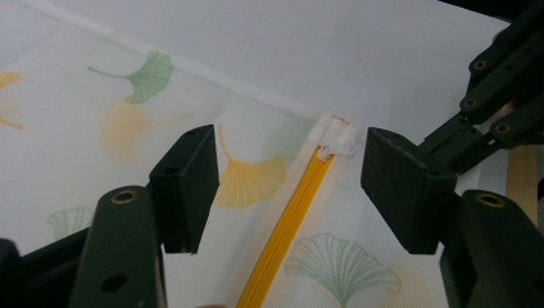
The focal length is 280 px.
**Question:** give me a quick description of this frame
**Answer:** Two black gripper fingers are held open around a yellow zipper with a whitish slider, on a white item printed with green and yellow ginkgo leaves, lying on a pale surface.

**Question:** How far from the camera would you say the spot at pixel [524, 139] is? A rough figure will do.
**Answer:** 122 millimeters

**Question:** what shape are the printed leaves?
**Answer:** fan-shaped, with thin stems

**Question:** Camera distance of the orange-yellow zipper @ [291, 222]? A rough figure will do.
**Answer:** 154 millimeters

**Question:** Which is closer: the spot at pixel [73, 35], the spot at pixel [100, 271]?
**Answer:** the spot at pixel [100, 271]

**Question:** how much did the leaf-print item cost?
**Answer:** Can't tell its price from the photo.

